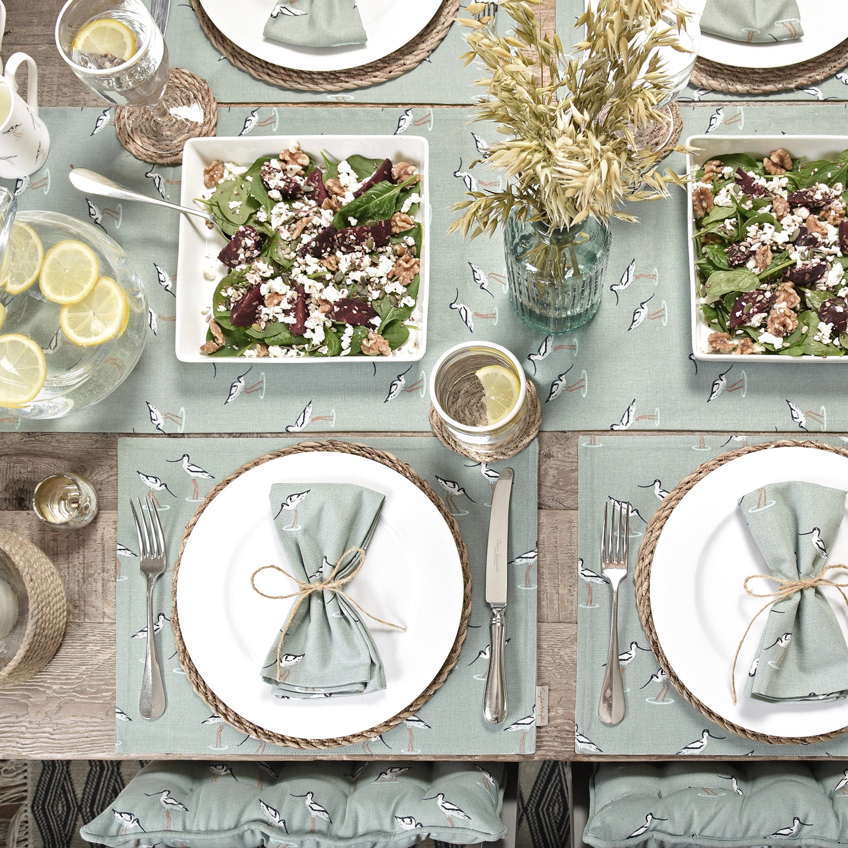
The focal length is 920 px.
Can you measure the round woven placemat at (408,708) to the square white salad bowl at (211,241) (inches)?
approx 19.9 inches
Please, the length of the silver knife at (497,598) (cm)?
Probably 24.8 centimeters.
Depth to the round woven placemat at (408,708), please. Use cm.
Depth: 88.4 centimeters.
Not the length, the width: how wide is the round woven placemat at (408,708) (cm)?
About 30.0 centimeters.
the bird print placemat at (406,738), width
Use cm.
Somewhere near 41.9 centimeters.
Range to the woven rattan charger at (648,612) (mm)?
It's roughly 893 millimeters from the lens.
